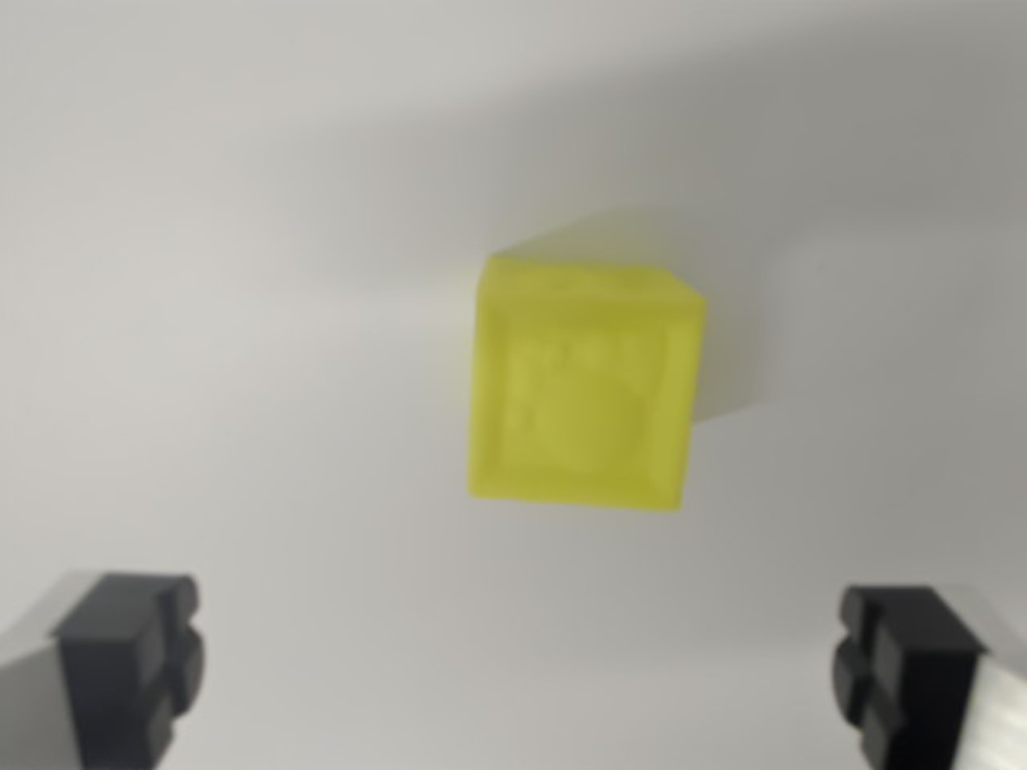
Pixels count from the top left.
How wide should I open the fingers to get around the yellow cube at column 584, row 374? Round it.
roughly 5 centimeters
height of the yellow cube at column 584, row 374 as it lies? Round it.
roughly 5 centimeters
